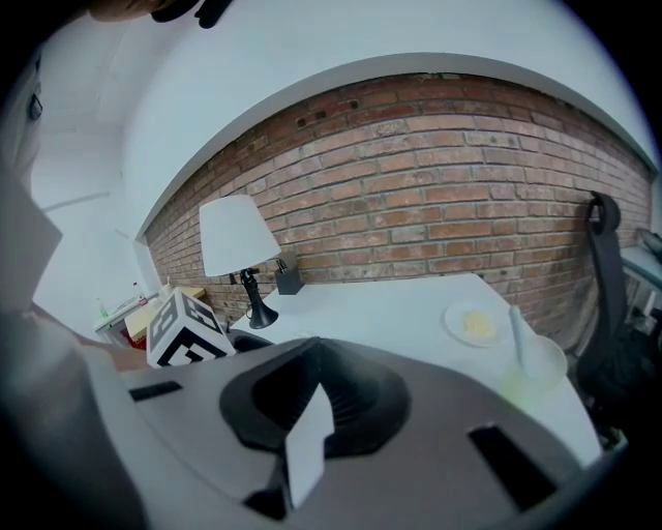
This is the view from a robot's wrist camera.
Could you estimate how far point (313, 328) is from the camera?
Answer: about 38.4 cm
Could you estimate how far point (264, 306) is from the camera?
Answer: about 45.2 cm
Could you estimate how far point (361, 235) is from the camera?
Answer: about 51.6 cm
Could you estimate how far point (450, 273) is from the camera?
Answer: about 45.6 cm
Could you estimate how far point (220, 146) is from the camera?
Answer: about 48.3 cm
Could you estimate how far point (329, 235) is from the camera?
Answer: about 55.1 cm
